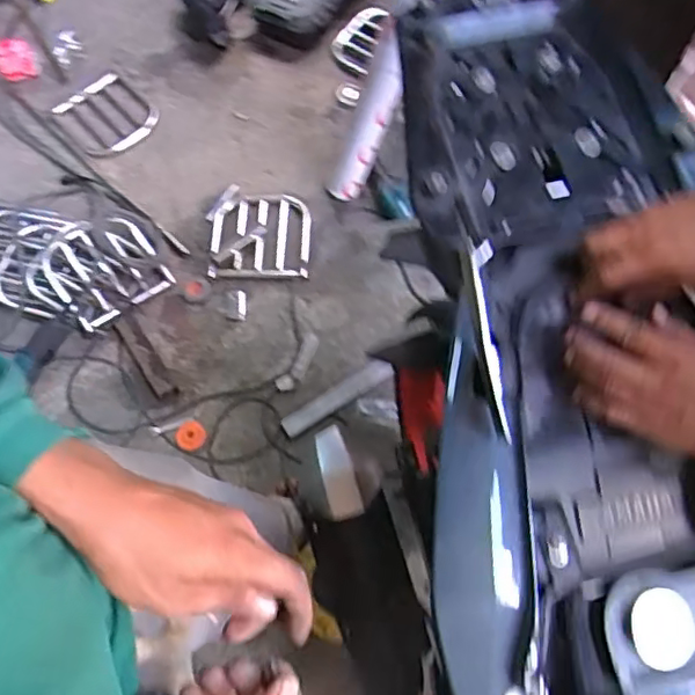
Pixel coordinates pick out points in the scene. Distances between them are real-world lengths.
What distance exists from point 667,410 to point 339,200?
1.289m

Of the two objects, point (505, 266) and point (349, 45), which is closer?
point (505, 266)

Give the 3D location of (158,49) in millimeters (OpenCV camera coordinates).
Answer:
(-575, -906, 2010)

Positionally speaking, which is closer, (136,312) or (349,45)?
(136,312)

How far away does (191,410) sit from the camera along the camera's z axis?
58.52 inches

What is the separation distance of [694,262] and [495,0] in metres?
0.306

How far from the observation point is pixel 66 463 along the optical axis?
373mm

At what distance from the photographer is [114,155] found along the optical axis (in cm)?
179.4

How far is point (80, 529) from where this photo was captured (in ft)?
1.182

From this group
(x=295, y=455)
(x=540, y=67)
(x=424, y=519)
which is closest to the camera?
(x=540, y=67)

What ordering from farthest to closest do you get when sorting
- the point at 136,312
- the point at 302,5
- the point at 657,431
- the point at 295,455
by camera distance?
the point at 302,5, the point at 136,312, the point at 295,455, the point at 657,431

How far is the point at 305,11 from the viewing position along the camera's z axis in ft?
6.193

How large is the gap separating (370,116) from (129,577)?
1334 mm

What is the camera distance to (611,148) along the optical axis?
60.2cm

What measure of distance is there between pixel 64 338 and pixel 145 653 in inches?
49.60

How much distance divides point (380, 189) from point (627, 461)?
3.860ft

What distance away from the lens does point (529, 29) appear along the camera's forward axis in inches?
24.89

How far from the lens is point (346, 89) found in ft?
6.174

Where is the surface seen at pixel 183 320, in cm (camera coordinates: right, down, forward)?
(-40.0, -6.7, 161.7)

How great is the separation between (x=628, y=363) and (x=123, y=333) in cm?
127.7

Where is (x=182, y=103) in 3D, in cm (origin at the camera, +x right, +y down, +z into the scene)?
(-46.8, -69.2, 187.8)

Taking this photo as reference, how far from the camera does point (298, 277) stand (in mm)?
1626

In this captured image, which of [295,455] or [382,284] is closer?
[295,455]
